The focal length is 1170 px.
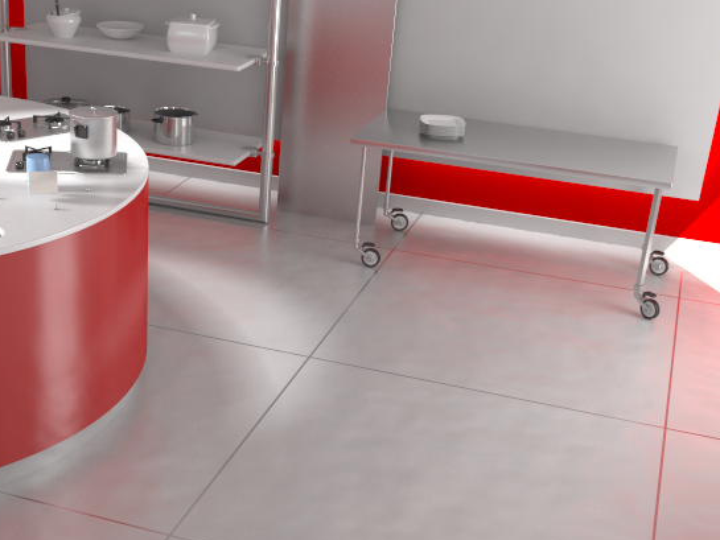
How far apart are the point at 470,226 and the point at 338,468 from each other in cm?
295

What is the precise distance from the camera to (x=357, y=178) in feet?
22.2

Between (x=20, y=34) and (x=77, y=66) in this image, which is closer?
(x=20, y=34)

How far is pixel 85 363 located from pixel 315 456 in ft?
3.01

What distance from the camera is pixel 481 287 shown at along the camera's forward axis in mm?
6066

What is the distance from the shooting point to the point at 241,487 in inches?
160

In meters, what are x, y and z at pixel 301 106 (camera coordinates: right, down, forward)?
(-0.33, -0.92, 6.71)

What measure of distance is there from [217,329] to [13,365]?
160 cm

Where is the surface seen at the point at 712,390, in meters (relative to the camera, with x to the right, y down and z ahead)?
(1.51, 0.52, 5.16)

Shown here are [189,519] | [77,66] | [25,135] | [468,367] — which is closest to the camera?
[189,519]

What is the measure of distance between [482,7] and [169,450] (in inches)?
126

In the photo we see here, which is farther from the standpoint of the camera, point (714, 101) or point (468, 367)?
point (714, 101)

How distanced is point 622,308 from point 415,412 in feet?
5.51

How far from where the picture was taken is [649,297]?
612cm

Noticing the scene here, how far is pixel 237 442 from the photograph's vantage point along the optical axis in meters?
4.37

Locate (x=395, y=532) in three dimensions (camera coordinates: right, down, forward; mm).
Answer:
(120, 882, 3904)

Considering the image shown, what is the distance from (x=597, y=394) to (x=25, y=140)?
261cm

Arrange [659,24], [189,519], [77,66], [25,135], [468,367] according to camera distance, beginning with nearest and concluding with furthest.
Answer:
[189,519]
[25,135]
[468,367]
[659,24]
[77,66]

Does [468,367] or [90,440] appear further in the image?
[468,367]

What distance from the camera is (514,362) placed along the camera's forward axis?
5.25 m

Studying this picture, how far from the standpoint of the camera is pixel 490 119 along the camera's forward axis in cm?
652

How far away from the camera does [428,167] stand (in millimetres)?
7018

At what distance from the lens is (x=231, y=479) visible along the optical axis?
13.5ft
